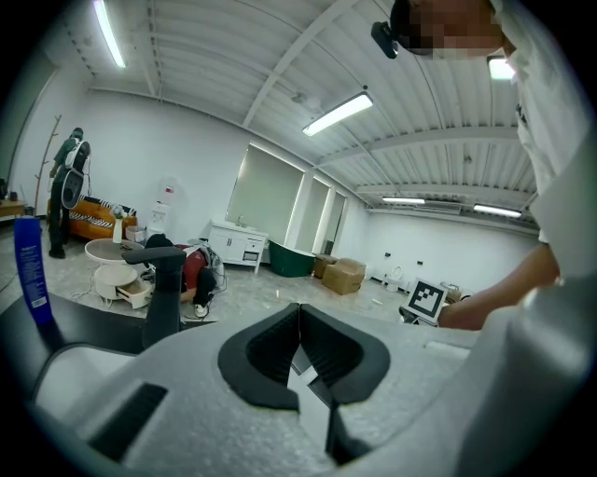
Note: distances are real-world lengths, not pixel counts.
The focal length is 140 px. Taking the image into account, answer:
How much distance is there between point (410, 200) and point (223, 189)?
4427mm

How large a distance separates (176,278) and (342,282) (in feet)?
9.495

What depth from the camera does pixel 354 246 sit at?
16.419 ft

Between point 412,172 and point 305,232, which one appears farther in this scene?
point 305,232

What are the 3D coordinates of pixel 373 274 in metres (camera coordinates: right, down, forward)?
(2.737, 1.449, 4.707)

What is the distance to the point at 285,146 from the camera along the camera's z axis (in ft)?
9.163

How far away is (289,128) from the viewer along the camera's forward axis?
2.378 metres

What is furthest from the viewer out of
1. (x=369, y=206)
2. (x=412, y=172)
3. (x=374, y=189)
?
(x=369, y=206)

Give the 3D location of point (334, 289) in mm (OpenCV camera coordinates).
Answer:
(751, 1151, 2816)

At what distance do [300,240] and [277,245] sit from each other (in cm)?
123.5

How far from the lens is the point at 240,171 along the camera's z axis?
2.666m

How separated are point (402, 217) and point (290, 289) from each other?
14.377 ft

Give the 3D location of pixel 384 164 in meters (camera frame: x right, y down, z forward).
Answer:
(1.891, -1.558, 2.631)

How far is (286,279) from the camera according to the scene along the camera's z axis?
2.828m

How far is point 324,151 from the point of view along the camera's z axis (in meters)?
2.925

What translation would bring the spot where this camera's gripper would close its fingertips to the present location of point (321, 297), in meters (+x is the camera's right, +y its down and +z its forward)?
(0.391, 1.060, 2.243)

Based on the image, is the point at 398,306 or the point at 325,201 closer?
the point at 398,306

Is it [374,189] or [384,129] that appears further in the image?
[374,189]

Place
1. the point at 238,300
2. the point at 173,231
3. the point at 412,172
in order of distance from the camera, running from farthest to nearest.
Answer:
the point at 412,172, the point at 173,231, the point at 238,300

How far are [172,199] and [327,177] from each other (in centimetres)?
383.7

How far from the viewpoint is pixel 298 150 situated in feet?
9.722

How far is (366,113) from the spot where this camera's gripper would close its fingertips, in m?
2.534

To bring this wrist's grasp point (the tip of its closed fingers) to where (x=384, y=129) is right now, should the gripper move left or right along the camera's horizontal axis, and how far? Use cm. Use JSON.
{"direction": "right", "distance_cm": 135.6}

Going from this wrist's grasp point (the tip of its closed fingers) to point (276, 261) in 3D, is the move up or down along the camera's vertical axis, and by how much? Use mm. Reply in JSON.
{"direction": "down", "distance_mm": 500}

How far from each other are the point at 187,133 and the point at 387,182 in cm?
471.8

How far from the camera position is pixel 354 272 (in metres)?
2.826

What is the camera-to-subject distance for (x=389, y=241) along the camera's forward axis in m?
4.450
